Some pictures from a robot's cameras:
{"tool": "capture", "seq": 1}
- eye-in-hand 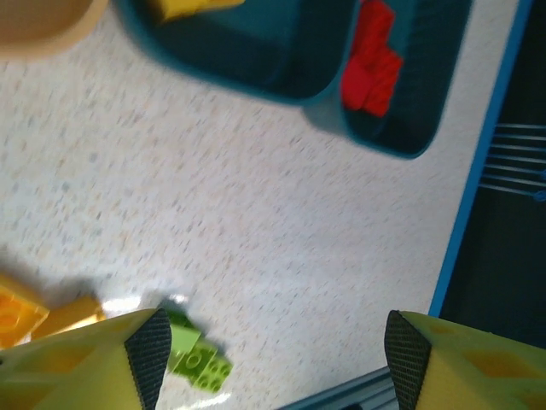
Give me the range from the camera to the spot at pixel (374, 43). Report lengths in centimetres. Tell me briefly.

32.2 centimeters from the camera.

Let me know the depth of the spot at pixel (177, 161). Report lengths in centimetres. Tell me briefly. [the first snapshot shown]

26.2 centimeters.

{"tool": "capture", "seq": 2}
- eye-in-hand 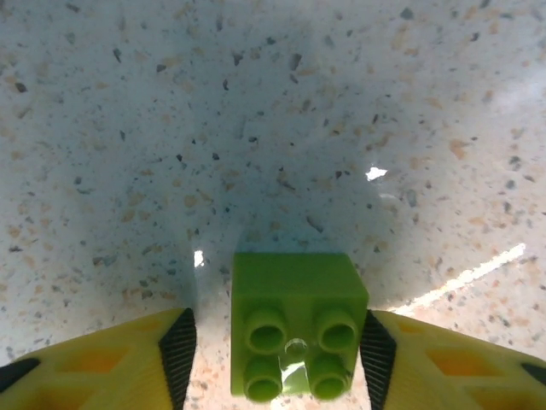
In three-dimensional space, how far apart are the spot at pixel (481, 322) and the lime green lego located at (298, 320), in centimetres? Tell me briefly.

roughly 7.1 centimeters

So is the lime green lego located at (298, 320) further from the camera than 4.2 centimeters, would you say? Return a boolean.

True

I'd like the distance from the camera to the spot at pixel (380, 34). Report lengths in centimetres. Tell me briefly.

Close to 7.2 centimeters.

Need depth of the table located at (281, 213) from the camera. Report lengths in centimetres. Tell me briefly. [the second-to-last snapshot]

It's 33.8 centimeters away.

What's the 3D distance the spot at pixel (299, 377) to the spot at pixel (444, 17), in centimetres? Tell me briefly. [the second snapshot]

9.0 centimeters

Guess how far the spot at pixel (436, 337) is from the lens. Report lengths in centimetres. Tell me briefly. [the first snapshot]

7.1 centimeters.

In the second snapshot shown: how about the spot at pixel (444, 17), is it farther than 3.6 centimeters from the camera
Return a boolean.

True

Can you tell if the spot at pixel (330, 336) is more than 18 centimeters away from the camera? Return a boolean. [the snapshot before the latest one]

True

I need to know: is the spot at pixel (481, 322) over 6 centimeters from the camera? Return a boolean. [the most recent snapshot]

True

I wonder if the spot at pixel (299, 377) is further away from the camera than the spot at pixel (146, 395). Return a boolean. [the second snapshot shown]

True

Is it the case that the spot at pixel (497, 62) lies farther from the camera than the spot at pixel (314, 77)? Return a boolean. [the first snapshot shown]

True

